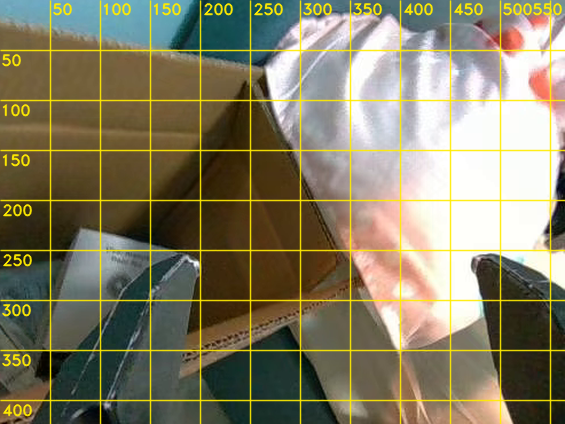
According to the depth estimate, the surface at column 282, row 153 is 42.9 centimeters from the camera.
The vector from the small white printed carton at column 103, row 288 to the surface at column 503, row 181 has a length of 39.5 centimeters.
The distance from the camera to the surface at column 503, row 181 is 36.9 centimeters.
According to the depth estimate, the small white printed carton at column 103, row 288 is 48.9 centimeters from the camera.
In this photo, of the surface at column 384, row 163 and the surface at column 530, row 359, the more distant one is the surface at column 384, row 163.
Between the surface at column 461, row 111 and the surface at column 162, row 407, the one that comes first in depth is the surface at column 162, row 407.
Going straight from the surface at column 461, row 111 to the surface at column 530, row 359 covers 33.0 centimeters.
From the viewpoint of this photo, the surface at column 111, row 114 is 35.8 centimeters away.
